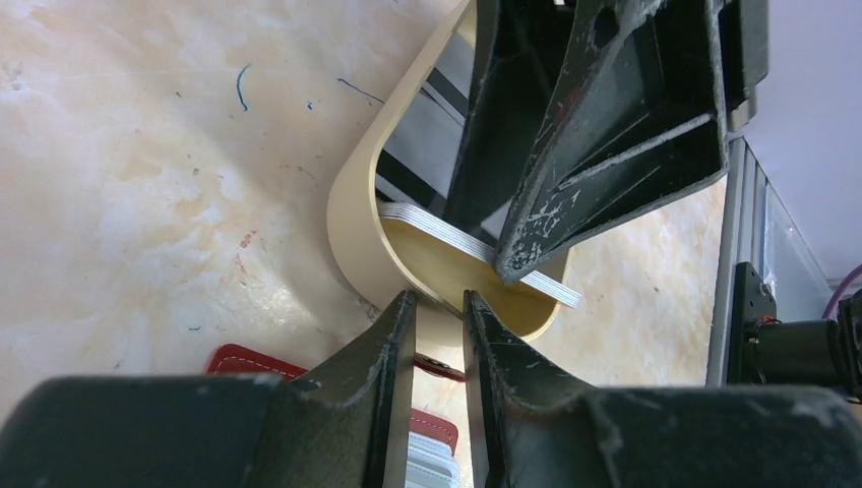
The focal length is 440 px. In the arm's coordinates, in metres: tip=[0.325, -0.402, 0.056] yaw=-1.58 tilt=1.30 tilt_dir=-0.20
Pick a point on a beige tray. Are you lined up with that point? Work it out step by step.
Beige tray: pixel (393, 259)
Spot straight below the gripper: (438, 300)
Error right in the picture ≈ -0.019 m
Error up in the picture ≈ 0.010 m
Picture right, in the arm's axes = (cos(yaw), sin(yaw)) = (cos(-1.58), sin(-1.58)) = (-0.009, -1.000)
Picture up, in the arm's axes = (-sin(yaw), cos(yaw)) = (1.000, -0.009)
Move = error right × picture right + error up × picture up = -0.019 × (-0.009, -1.000) + 0.010 × (1.000, -0.009) = (0.010, 0.019) m
New position = tip + move = (0.325, -0.402) + (0.010, 0.019) = (0.335, -0.383) m
Length of the move = √(0.010² + 0.019²) = 0.021 m
Lined up (within 0.02 m)? 0.021 ≥ 0.02, so no
